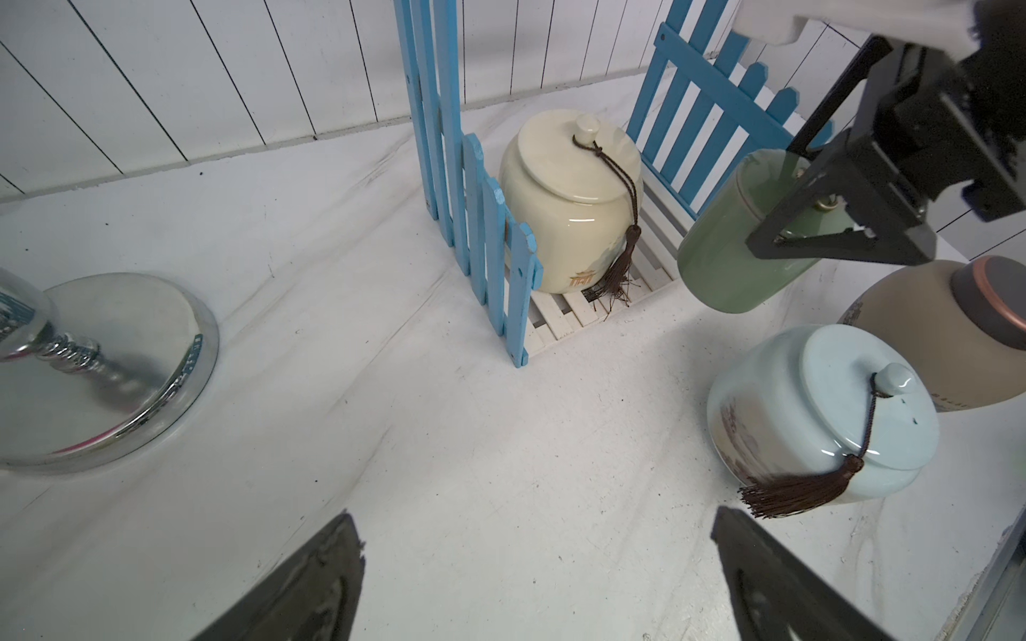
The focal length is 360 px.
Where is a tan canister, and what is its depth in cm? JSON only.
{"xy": [932, 333], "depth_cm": 28.4}
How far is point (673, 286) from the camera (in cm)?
41.0
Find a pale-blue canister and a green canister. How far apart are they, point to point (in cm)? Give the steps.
Pale-blue canister: at (816, 406), depth: about 23.4 cm
Green canister: at (721, 261), depth: about 25.0 cm
Gap across the image: about 10.5 cm
Depth gap = 25.0 - 23.4 = 1.6 cm
Total distance = sqrt(gap across the image^2 + depth gap^2) = sqrt(10.5^2 + 1.6^2) = 10.6 cm
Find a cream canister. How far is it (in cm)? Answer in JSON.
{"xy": [567, 211], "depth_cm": 26.4}
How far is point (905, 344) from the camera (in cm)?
29.6
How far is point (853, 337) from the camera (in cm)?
26.0
